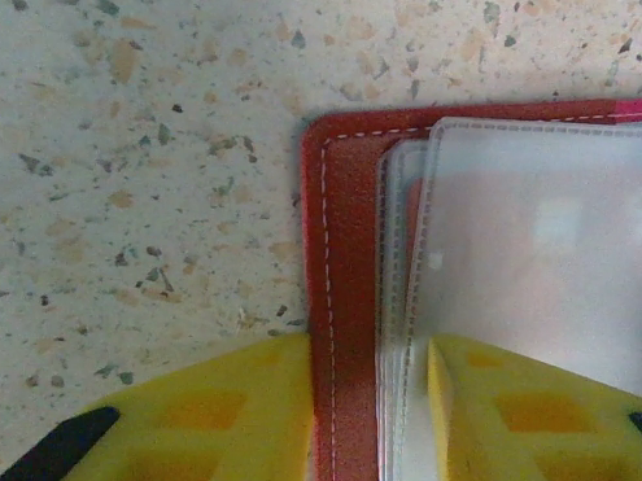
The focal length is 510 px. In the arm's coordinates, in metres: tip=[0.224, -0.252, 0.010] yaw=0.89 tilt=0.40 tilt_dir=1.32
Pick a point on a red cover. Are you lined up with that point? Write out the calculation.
Red cover: pixel (343, 147)
Going straight down, the gripper lands at: (371, 358)
Gap right in the picture: about -0.004 m
Gap up in the picture: about 0.040 m
Picture right, in the arm's axes = (cos(yaw), sin(yaw)) = (cos(0.89), sin(0.89)) = (0.629, 0.777)
Picture up, in the arm's axes = (-sin(yaw), cos(yaw)) = (-0.777, 0.629)
Move = gap right * picture right + gap up * picture up = -0.004 * (0.629, 0.777) + 0.040 * (-0.777, 0.629) = (-0.034, 0.022) m
Target = tip + move = (0.224, -0.252) + (-0.034, 0.022) = (0.190, -0.230) m
Length of the move = sqrt((-0.034)^2 + 0.022^2) = 0.040 m
Lined up (within 0.02 m)? 0.040 >= 0.02, so no
